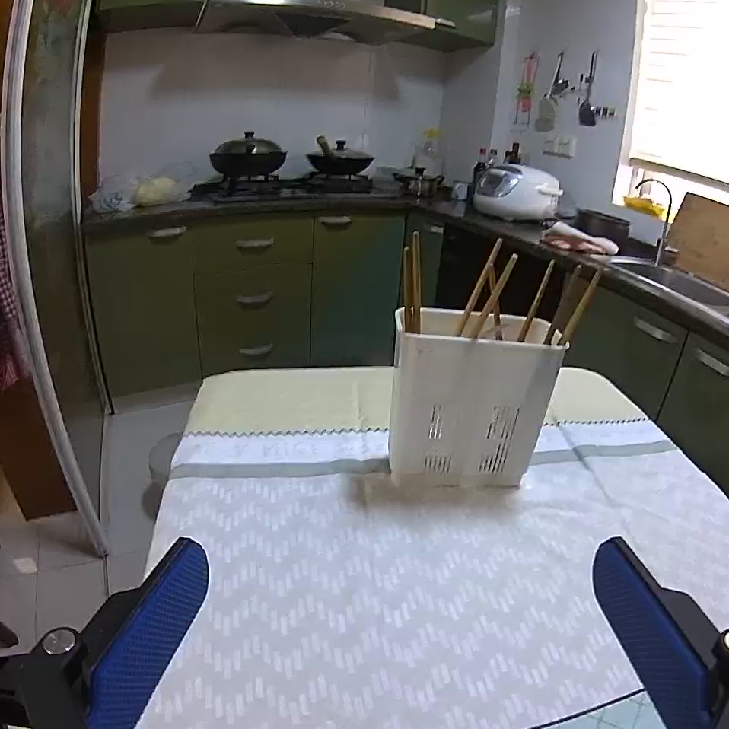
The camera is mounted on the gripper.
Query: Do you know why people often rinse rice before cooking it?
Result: Rinsing washes off surface starch, so the cooked grains are less sticky.
Query: Can you tell me whether the white holder at 475,402 or the tabletop at 403,622 is closer to the camera?
Result: The tabletop, it seems.
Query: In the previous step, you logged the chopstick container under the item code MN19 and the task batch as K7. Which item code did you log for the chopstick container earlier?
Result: MN19
Query: Could you work out the distance between the tabletop at 403,622 and the white holder at 475,402?
Result: roughly 7.5 inches
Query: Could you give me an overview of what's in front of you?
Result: I'm facing a kitchen with a cloth-covered table in the foreground, and a white container holding chopsticks stands on it. Behind the table, cabinets run along the walls under a dark countertop, with a stove, a white appliance and a sink. A window lets in bright light on the right.
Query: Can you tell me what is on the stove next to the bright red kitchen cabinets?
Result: The kitchen cabinets are green, not red, and there are dark pans with lids on the stove.
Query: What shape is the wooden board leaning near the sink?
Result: The part of the board you can see looks like a flat rectangle.
Query: Tell me the width of the white holder at 475,402 in the real world.
Result: 5.4 inches
